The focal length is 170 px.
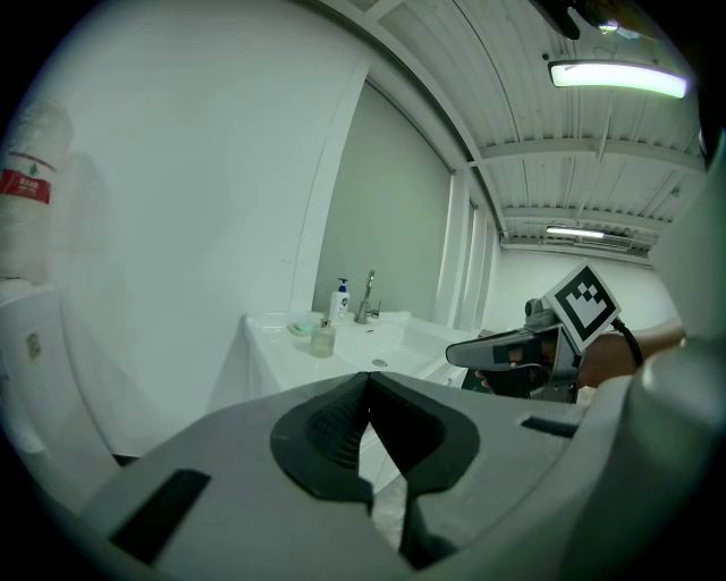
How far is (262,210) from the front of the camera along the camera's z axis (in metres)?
0.53

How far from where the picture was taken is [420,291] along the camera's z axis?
5.250ft

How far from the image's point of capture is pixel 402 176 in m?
1.20

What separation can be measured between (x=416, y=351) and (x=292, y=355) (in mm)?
708

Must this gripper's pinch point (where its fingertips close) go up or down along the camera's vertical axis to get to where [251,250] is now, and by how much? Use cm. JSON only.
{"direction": "up", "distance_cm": 19.3}

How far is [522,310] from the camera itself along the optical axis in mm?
3441

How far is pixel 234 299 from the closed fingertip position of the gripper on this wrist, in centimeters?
61.0

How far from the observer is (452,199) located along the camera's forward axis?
74.06 inches

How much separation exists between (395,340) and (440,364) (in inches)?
19.21

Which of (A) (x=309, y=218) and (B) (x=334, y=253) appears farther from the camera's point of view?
(B) (x=334, y=253)

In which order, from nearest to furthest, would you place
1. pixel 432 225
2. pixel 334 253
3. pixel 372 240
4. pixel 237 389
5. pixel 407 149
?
pixel 237 389 < pixel 334 253 < pixel 372 240 < pixel 407 149 < pixel 432 225

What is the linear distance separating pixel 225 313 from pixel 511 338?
2.368ft

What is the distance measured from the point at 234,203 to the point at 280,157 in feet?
0.84

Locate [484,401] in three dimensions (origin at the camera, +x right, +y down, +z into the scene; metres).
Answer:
(0.057, 0.053, 0.063)

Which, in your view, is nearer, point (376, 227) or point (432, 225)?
point (376, 227)

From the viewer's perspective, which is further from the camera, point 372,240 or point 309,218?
point 372,240

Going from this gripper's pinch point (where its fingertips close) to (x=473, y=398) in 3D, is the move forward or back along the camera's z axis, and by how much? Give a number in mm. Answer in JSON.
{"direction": "back", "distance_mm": 43}

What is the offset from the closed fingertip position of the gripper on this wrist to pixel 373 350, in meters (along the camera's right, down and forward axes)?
(0.039, 0.246, 0.713)

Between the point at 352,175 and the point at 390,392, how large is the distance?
1.09m

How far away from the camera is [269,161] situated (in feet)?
1.64

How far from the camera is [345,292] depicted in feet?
2.39

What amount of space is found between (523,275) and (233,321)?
5.50 metres

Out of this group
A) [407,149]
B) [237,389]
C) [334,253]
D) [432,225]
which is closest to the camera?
[237,389]

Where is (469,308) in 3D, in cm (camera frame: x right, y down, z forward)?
(174.0, 30.3, 258.5)

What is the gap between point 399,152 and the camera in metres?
1.15

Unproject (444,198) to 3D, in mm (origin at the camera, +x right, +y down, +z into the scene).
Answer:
(942, -1089, 1778)

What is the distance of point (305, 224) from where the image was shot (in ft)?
2.11
